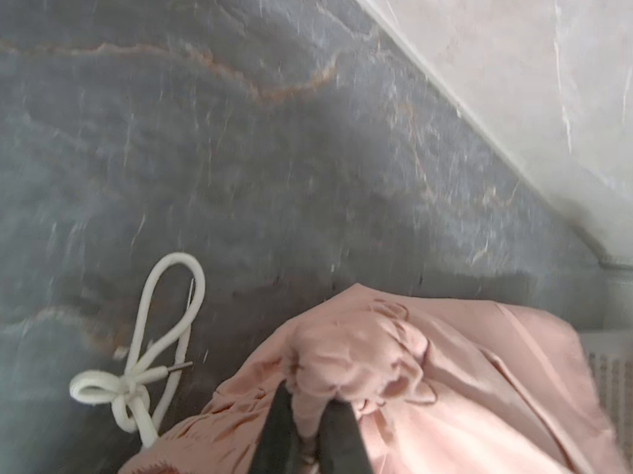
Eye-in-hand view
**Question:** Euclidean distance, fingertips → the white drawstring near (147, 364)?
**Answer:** I'd put it at 5.8 inches.

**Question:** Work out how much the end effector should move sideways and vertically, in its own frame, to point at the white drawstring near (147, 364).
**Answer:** Move 3.2 inches to the left and 3.3 inches down.

